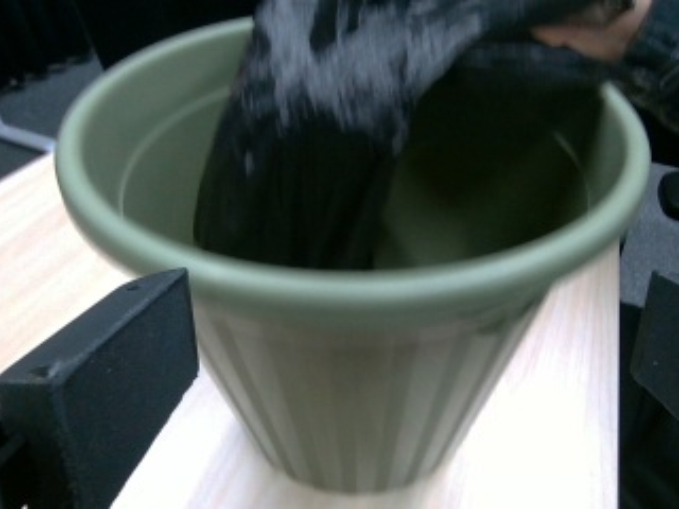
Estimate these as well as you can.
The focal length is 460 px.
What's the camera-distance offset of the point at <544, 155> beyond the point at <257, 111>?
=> 5.8 cm
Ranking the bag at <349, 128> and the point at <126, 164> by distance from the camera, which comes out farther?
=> The point at <126, 164>
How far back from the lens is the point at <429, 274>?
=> 12.3 cm
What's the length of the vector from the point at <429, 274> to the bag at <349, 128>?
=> 6.3 cm
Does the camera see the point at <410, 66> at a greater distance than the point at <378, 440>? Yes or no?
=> No
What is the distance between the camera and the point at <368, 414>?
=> 17.8 cm
